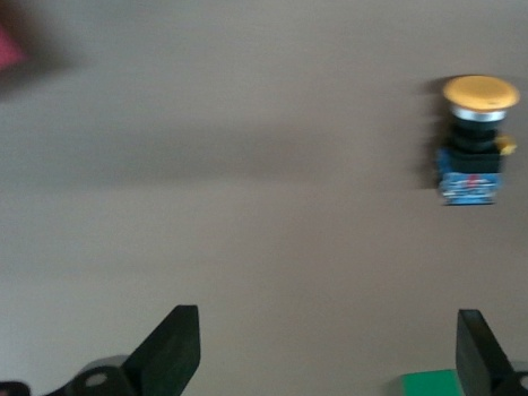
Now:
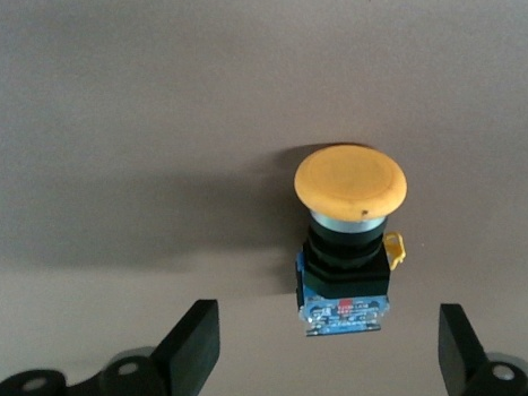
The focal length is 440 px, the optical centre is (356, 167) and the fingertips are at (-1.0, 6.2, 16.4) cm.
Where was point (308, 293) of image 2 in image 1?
[446, 172]
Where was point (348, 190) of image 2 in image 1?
[480, 93]
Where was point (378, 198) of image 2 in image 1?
[501, 97]
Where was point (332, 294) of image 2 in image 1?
[465, 169]
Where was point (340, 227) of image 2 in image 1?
[474, 117]
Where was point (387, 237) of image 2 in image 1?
[501, 137]
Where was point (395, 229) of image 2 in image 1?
[508, 131]
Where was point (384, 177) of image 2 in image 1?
[502, 87]
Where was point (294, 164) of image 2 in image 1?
[440, 84]
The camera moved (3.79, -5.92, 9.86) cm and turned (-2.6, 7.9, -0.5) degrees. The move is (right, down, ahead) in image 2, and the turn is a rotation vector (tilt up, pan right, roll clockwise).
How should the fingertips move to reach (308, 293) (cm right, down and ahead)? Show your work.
Same point in image 1: (446, 172)
Lens distortion: small
Corrected for the turn = (446, 172) rotated by (2.6, -7.9, 0.5) degrees = (384, 153)
Parallax in y = 153 − 293 = -140 px
Pixels from centre = 153 − 167 = -14 px
Depth = (focal length × move down − pixels from centre × move ahead) / parallax = (440 × (-5.92) − (-14) × 9.86) / (-140) = (-2604.8 − (-138.04)) / (-140) = -2466.76 / (-140) = 17.6 cm
Right of the camera = (x − centre x) × depth / focal length = (308 − 356) × 17.6 / 440 = -1.9 cm
Down from the camera = (y − centre y) × depth / focal length = (293 − 167) × 17.6 / 440 = 5.0 cm
Offset = (right, down, depth) − fingertips = (-1.9, 5.0, 17.6) − (-1.0, 6.2, 16.4) = (-0.9, -1.2, 1.2) cm
Between the fingers? maybe
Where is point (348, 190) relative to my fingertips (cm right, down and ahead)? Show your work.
Same point in image 1: (480, 93)
Lens distortion: small
Corrected for the turn = (480, 93) rotated by (2.6, -7.9, 0.5) degrees = (418, 76)
Parallax in y = 76 − 190 = -114 px
Pixels from centre = 76 − 167 = -91 px
Depth = (focal length × move down − pixels from centre × move ahead) / parallax = (440 × (-5.92) − (-91) × 9.86) / (-114) = (-2604.8 − (-897.26)) / (-114) = -1707.54 / (-114) = 15.0 cm
Right of the camera = (x − centre x) × depth / focal length = (348 − 356) × 15.0 / 440 = -0.3 cm
Down from the camera = (y − centre y) × depth / focal length = (190 − 167) × 15.0 / 440 = 0.8 cm
Offset = (right, down, depth) − fingertips = (-0.3, 0.8, 15.0) − (-1.0, 6.2, 16.4) = (0.7, -5.4, -1.4) cm
Between the fingers? no
